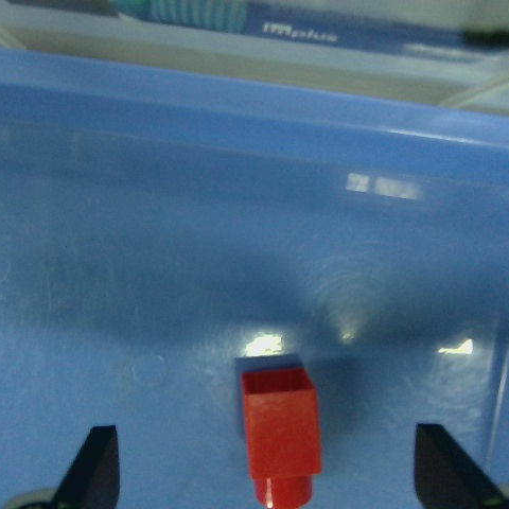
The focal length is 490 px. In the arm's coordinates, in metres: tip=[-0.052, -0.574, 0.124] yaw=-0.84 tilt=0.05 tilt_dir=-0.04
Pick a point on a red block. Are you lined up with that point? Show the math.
Red block: at (281, 398)
Going straight down, the gripper lands at: (253, 373)
Gap right in the image: about 0.011 m
Gap up in the image: about -0.006 m
Image right, in the arm's axes = (cos(yaw), sin(yaw)) = (cos(-0.84), sin(-0.84)) = (0.667, -0.745)
Image up, in the arm's axes = (-sin(yaw), cos(yaw)) = (0.745, 0.667)
Move = gap right * image right + gap up * image up = 0.011 * (0.667, -0.745) + (-0.006) * (0.745, 0.667) = (0.003, -0.012) m
Target = tip + move = (-0.052, -0.574) + (0.003, -0.012) = (-0.049, -0.586) m
Length of the move = sqrt(0.003^2 + (-0.012)^2) = 0.012 m
Lined up (within 0.02 m)? 0.012 < 0.02, so yes
